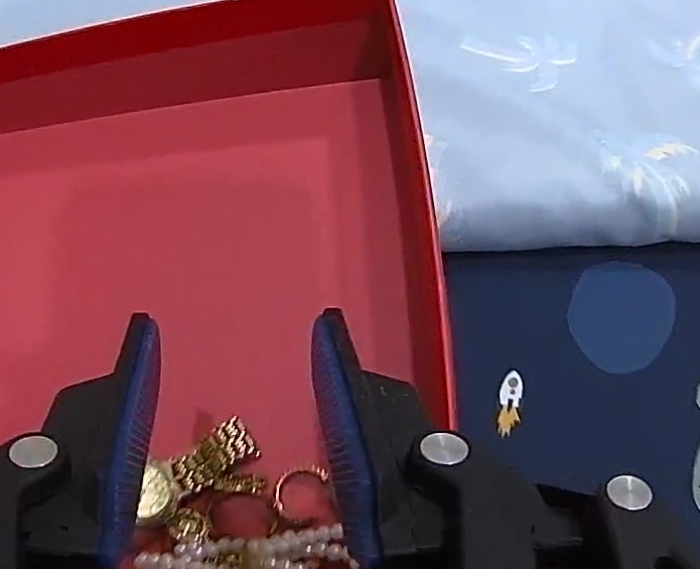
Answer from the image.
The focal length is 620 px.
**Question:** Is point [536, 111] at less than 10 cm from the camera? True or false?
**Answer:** false

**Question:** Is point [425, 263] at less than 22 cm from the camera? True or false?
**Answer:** true

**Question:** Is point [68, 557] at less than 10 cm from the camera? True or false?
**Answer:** true

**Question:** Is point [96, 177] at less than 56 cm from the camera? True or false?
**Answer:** true

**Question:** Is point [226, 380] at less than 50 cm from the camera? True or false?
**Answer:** true

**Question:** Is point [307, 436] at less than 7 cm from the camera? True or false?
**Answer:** false

